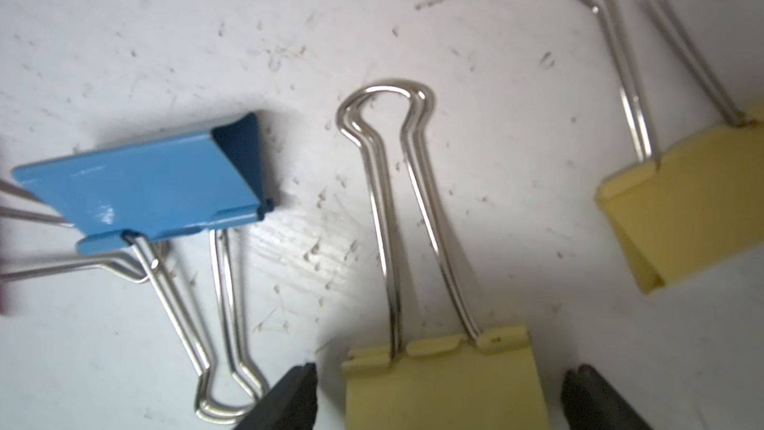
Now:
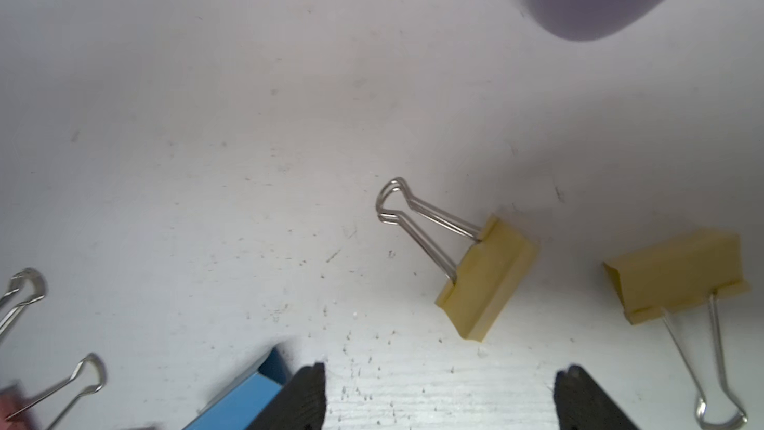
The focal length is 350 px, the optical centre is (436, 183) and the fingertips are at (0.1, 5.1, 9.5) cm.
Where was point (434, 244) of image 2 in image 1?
[639, 83]
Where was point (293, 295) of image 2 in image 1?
[324, 37]
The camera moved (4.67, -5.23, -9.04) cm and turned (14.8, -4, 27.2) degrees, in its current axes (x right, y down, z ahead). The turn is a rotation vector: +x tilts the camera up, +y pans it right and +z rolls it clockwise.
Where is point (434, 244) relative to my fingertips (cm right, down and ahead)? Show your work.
Match in image 1: (639, 83)
Lens distortion: small
Without the rotation = (639, 83) rotated by (-14.8, 4, -27.2) degrees = (610, 88)
Parallax in x = 610 - 434 = 176 px
Pixels from centre = 610 - 436 = 174 px
Depth = (focal length * move right - pixels from centre * move ahead) / parallax = (350 * 4.67 - 174 * (-9.04)) / 176 = (1634.5 - (-1572.96)) / 176 = 3207.46 / 176 = 18.2 cm
Right of the camera ~ -0.1 cm
Down from the camera ~ 2.9 cm
Offset = (right, down, depth) - fingertips = (-0.1, 2.9, 18.2) - (0.1, 5.1, 9.5) = (-0.2, -2.2, 8.7) cm
Is that point where the fingertips would close? no
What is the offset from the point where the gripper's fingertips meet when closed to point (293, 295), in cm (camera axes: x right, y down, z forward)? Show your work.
Match in image 1: (324, 37)
Lens distortion: small, but non-square pixels can throw off triangulation
Depth by eye ~ 18.9 cm
Right of the camera ~ -7.7 cm
Down from the camera ~ 5.6 cm
Offset = (right, down, depth) - fingertips = (-7.7, 5.6, 18.9) - (0.1, 5.1, 9.5) = (-7.8, 0.5, 9.4) cm
Is that point where the fingertips would close? no
